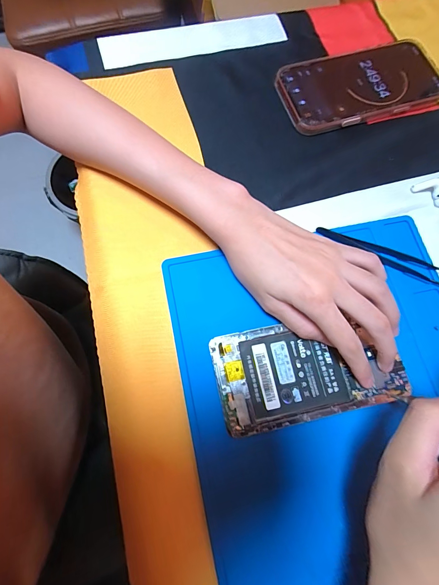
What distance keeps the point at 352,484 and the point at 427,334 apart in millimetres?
129

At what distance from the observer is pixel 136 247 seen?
0.261 meters

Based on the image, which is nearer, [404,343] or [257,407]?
[257,407]

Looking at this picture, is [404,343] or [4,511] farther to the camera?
[4,511]

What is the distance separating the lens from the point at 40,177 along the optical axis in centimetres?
110.0

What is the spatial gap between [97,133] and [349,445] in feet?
0.983

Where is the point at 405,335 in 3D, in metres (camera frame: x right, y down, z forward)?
(0.150, 0.033, 0.263)

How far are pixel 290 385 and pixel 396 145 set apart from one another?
0.260 m

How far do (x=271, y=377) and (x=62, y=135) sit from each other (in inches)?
9.97

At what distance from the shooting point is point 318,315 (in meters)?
0.215

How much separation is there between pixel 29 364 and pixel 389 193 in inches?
14.61

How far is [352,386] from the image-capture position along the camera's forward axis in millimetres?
243

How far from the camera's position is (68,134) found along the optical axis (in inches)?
8.95

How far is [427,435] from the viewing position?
0.562 ft

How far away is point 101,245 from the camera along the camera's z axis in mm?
265

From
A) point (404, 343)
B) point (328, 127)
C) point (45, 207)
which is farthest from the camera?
point (45, 207)

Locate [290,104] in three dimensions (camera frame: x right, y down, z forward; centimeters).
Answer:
(7.1, -19.1, 29.5)

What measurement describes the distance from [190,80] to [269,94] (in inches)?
3.30

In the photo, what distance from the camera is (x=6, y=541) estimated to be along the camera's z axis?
1.007 feet

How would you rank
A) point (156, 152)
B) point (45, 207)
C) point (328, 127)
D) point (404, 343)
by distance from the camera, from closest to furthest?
point (156, 152)
point (404, 343)
point (328, 127)
point (45, 207)

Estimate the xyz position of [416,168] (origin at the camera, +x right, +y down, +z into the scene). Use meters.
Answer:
(0.191, -0.123, 0.299)

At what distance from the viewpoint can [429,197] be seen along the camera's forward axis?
11.38 inches
